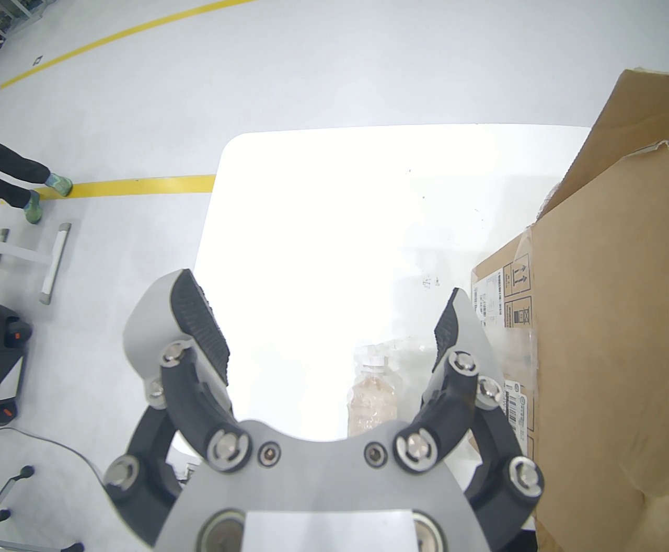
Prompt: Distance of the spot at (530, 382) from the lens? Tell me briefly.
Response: Looks like 19.3 cm.

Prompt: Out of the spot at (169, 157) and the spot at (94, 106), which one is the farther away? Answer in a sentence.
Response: The spot at (94, 106) is deeper.

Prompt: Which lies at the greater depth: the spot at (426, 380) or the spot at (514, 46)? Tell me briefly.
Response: the spot at (514, 46)

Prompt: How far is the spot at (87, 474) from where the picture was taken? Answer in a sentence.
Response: That's 103.1 cm.

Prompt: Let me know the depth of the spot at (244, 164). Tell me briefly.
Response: 49.1 cm or so.

